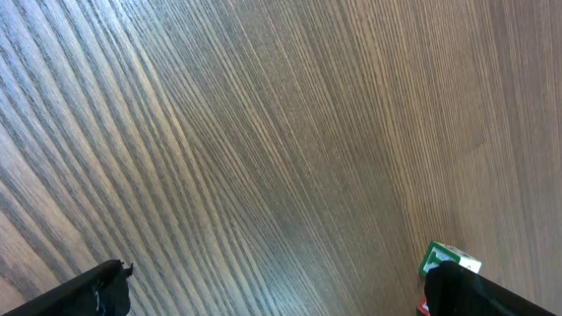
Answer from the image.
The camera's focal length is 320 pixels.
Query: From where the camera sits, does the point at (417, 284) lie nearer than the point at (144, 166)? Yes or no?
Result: No
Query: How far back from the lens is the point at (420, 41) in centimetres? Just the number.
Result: 22.4
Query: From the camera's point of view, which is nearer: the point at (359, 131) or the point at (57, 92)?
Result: point at (57, 92)
